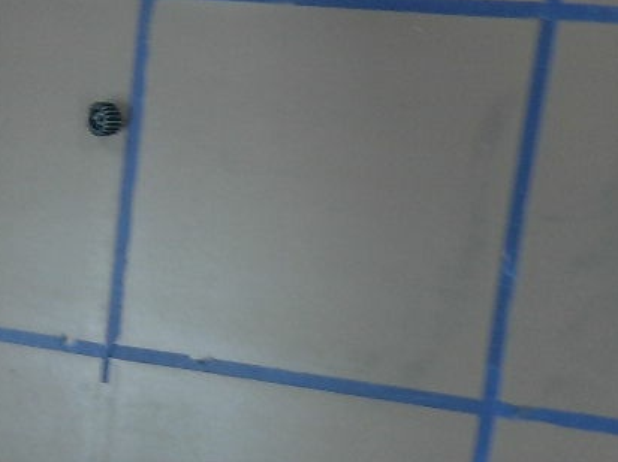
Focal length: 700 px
Question: What distance is pixel (95, 304) from the camera at?
Answer: 46.1 cm

Question: Quick check: how far is pixel (301, 399) from pixel (246, 213)?
Answer: 12.6 cm

Question: Does pixel (246, 213) sit beyond the 32 cm mark from the camera?
Answer: yes

Question: Estimate the camera's range to pixel (485, 295).
Answer: 42.7 cm

Question: How far does the camera sit from pixel (605, 341)?
Answer: 41.9 cm

Question: How far is pixel (301, 399) from where the picture was taken?
Answer: 44.8 cm

